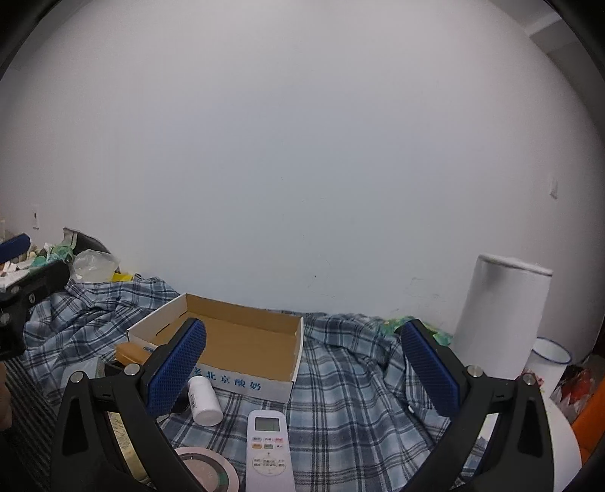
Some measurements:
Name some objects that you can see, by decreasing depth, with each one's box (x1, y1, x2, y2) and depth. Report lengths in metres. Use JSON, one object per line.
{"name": "open cardboard box", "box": [127, 294, 304, 403], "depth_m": 0.341}
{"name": "white cylinder", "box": [188, 376, 223, 427], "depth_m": 0.177}

